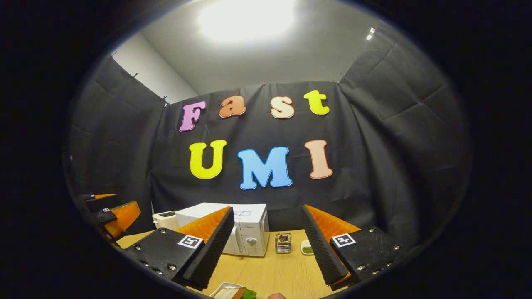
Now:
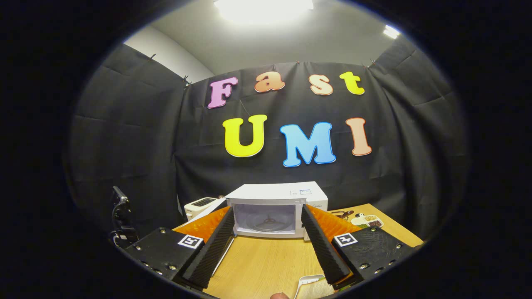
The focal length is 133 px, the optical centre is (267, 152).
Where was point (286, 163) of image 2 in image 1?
[242, 186]
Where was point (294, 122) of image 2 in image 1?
[251, 147]
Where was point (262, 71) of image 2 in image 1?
[228, 95]
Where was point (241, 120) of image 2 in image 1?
[204, 145]
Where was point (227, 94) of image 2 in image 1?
[195, 118]
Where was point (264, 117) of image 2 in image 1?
[224, 142]
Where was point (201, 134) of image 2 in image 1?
[172, 155]
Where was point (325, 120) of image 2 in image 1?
[282, 144]
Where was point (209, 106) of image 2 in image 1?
[180, 129]
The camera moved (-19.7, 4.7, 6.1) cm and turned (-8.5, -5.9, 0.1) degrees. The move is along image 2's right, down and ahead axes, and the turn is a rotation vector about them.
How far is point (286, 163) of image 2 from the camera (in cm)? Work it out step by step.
Same point in image 1: (242, 186)
Lens distortion: too large to triangulate
Depth by eye ≈ 83.1 cm
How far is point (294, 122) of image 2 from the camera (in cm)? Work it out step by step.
Same point in image 1: (251, 147)
Lens distortion: too large to triangulate
Depth by eye ≈ 85.3 cm
